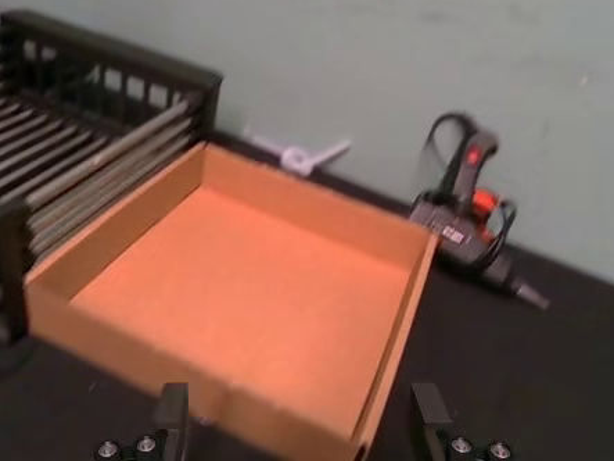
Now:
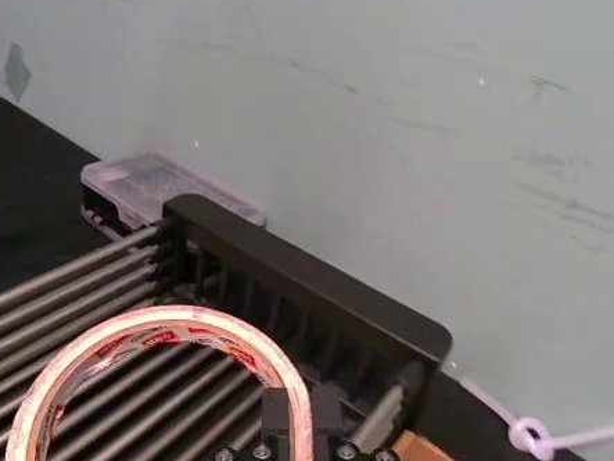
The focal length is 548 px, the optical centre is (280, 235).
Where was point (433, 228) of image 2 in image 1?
[215, 20]
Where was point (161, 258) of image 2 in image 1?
[4, 62]
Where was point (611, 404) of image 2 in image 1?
[341, 125]
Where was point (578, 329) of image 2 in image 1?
[314, 74]
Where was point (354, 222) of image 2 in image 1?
[160, 29]
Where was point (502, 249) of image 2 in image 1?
[260, 25]
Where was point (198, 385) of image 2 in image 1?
[47, 142]
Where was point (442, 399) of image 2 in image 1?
[238, 149]
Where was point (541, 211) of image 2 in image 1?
out of view
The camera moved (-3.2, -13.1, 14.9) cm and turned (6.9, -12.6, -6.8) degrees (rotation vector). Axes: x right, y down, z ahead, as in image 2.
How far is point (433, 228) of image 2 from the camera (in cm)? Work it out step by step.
Match in image 1: (215, 20)
Lens distortion: small
Without the rotation = (215, 20) rotated by (-6.9, 12.6, 6.8) degrees = (357, 94)
Shift in y = 94 - 228 = -134 px
Pixels from centre = 94 - 235 = -141 px
Depth = (focal length * move down - pixels from centre * move ahead) / shift = (548 * (-13.1) - (-141) * 14.9) / (-134) = (-7178.8 - (-2100.9)) / (-134) = -5077.9 / (-134) = 37.9 cm
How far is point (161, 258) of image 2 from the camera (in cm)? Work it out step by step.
Match in image 1: (4, 62)
Lens distortion: small
Without the rotation = (4, 62) rotated by (-6.9, 12.6, 6.8) degrees = (164, 121)
Shift in y = 121 - 258 = -137 px
Pixels from centre = 121 - 235 = -114 px
Depth = (focal length * move down - pixels from centre * move ahead) / shift = (548 * (-13.1) - (-114) * 14.9) / (-137) = (-7178.8 - (-1698.6)) / (-137) = -5480.2 / (-137) = 40.0 cm
